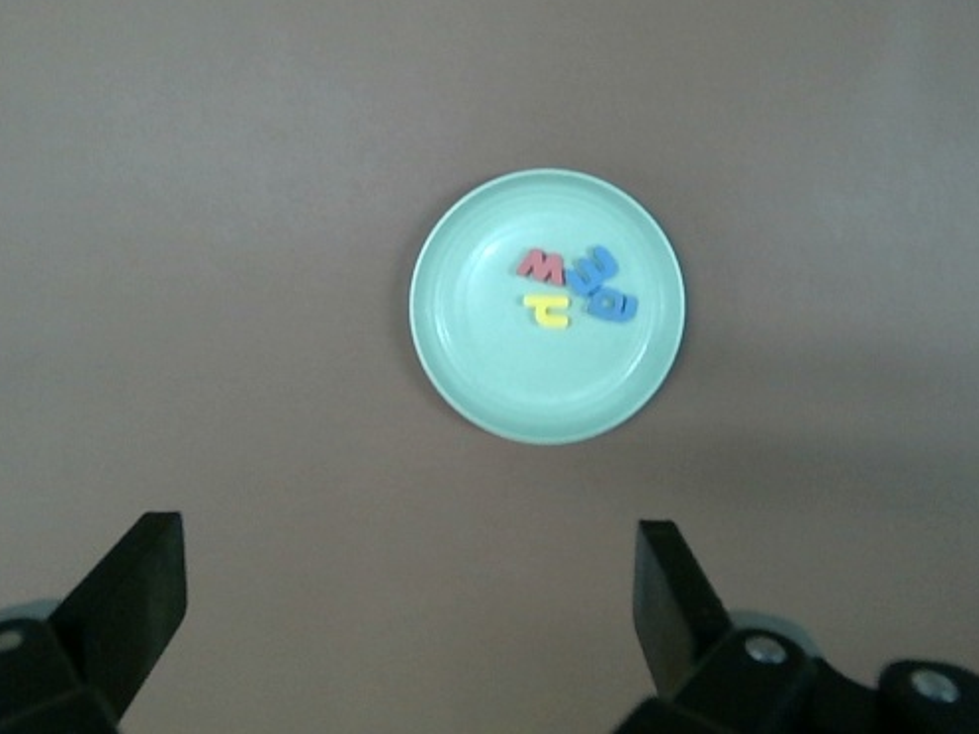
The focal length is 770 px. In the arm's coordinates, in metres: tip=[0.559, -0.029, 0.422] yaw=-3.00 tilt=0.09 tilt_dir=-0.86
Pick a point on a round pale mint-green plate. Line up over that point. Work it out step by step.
Round pale mint-green plate: pixel (534, 382)
Spot straight below the gripper: (474, 343)
Offset right in the image: about 0.045 m
Offset up in the image: about -0.030 m
Image right, in the arm's axes = (cos(yaw), sin(yaw)) = (cos(-3.00), sin(-3.00)) = (-0.990, -0.141)
Image up, in the arm's axes = (-sin(yaw), cos(yaw)) = (0.141, -0.990)
Move = offset right * image right + offset up * image up = 0.045 * (-0.990, -0.141) + (-0.030) * (0.141, -0.990) = (-0.049, 0.023) m
Target = tip + move = (0.559, -0.029) + (-0.049, 0.023) = (0.510, -0.006) m
Length of the move = sqrt((-0.049)^2 + 0.023^2) = 0.054 m
Lined up to begin with (within 0.02 m)? 0.054 >= 0.02, so no
